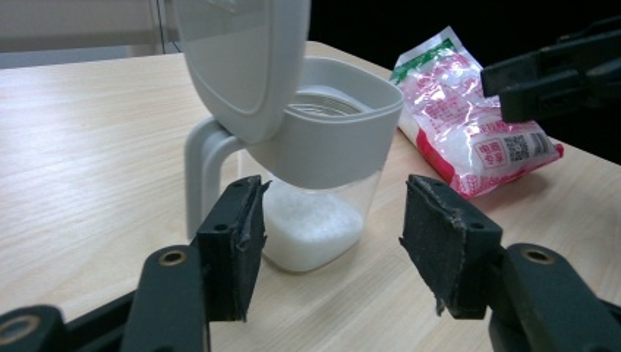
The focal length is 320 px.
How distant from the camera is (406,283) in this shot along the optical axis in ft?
0.645

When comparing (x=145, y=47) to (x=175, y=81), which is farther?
(x=145, y=47)

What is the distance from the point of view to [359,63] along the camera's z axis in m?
0.564

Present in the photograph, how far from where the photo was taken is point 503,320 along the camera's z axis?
0.219 ft

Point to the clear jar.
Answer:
(322, 182)

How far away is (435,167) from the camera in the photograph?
29.2 centimetres

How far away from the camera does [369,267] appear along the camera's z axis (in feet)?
0.664

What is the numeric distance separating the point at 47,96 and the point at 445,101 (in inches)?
15.98

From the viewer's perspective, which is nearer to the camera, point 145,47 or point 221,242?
point 221,242

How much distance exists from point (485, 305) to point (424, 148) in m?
0.242

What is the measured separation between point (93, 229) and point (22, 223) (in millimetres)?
41

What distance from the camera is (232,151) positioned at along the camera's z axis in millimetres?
133

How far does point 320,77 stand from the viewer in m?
0.196

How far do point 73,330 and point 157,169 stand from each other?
212 mm

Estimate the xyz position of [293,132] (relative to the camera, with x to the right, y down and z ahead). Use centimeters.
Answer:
(-0.7, -1.8, 13.4)

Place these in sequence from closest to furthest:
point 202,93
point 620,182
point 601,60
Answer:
point 202,93 → point 601,60 → point 620,182

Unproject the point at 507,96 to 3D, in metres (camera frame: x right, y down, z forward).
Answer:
(0.121, -0.049, 0.194)

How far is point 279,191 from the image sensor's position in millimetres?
167
